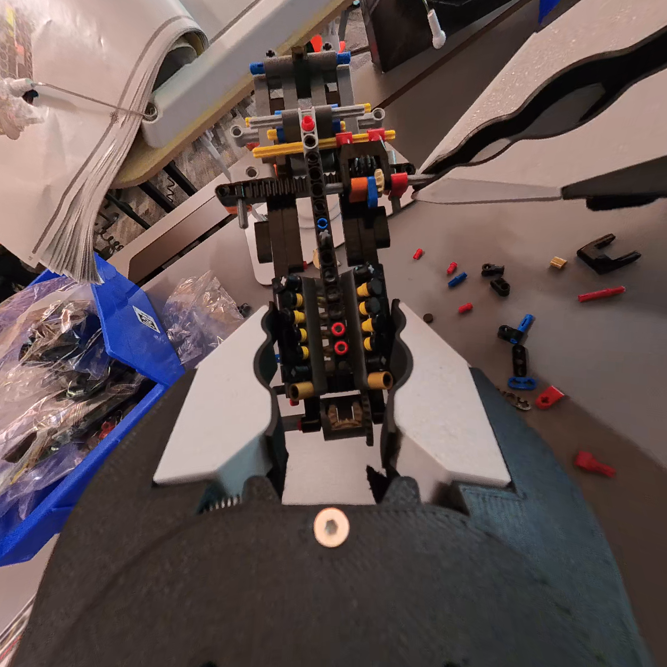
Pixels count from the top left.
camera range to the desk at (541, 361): 18.7 cm
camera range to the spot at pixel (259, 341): 10.3 cm
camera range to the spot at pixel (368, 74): 48.6 cm
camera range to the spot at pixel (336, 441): 21.9 cm
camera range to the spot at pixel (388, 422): 7.3 cm
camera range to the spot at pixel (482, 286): 22.8 cm
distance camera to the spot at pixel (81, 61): 18.1 cm
